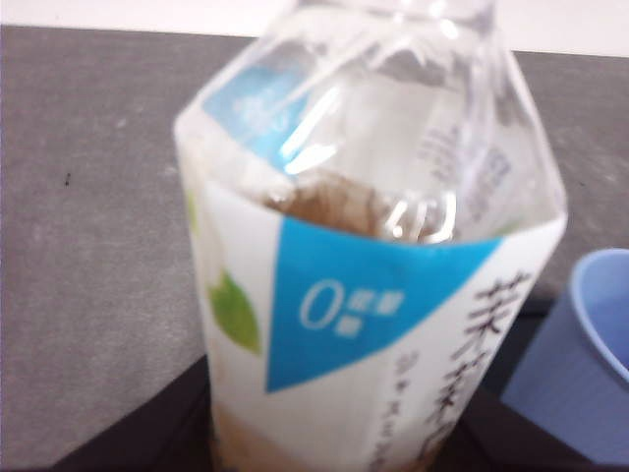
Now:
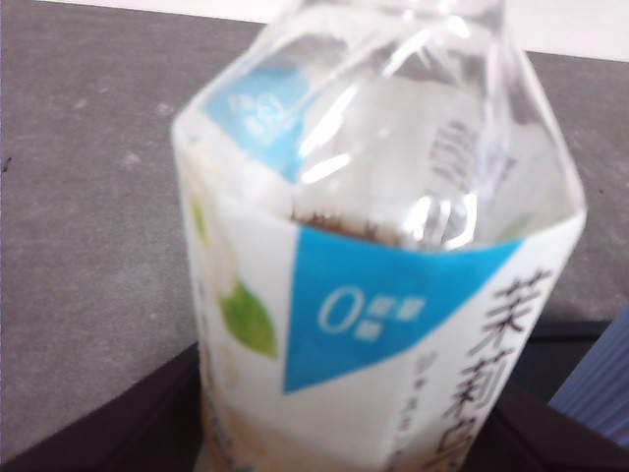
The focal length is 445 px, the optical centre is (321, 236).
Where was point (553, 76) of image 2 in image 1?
[540, 74]
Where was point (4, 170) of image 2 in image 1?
[65, 184]
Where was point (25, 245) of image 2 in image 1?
[92, 246]
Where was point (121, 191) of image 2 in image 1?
[164, 199]
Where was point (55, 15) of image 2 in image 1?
[88, 40]
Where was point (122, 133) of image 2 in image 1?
[160, 148]
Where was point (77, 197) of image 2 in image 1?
[129, 205]
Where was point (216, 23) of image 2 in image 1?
[232, 41]
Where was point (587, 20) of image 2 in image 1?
[573, 22]
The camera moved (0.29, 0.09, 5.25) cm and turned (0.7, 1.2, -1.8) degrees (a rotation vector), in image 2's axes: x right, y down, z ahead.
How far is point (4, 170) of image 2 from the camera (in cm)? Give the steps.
Match in image 1: (65, 184)
Lens distortion: small
With the camera's turn undone = (65, 184) rotated by (-0.7, -1.2, 1.8) degrees = (55, 181)
Shift in x = 55 - 4 = 51 px
Pixels from centre = 55 - 321 = -266 px
Depth = (focal length * move right - pixels from centre * move ahead) / shift = (445 * 0.29 - (-266) * 5.25) / 51 = (129.05 - (-1396.5)) / 51 = 1525.55 / 51 = 29.9 cm
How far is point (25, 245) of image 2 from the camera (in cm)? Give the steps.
Match in image 1: (92, 246)
Lens distortion: small
With the camera's turn undone = (92, 246) rotated by (-0.7, -1.2, 1.8) degrees = (80, 244)
Shift in x = 80 - 25 = 55 px
Pixels from centre = 80 - 321 = -241 px
Depth = (focal length * move right - pixels from centre * move ahead) / shift = (445 * 0.29 - (-241) * 5.25) / 55 = (129.05 - (-1265.25)) / 55 = 1394.3 / 55 = 25.4 cm
